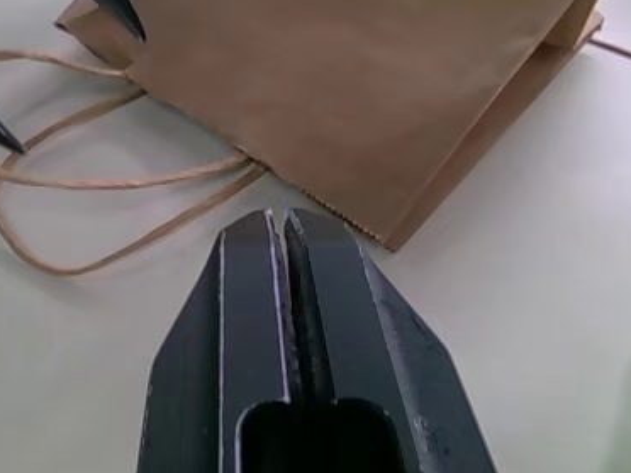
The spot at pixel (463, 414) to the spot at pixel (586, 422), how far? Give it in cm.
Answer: About 16.2 centimeters, straight-line.
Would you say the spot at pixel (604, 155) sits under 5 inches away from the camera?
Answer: no
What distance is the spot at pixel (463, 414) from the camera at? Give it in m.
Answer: That's 0.066 meters.
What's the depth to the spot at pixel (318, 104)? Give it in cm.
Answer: 25.8 centimeters, roughly.
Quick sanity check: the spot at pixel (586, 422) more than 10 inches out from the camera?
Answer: no
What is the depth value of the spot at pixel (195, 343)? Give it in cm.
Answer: The camera is 7.0 centimeters from the spot at pixel (195, 343).
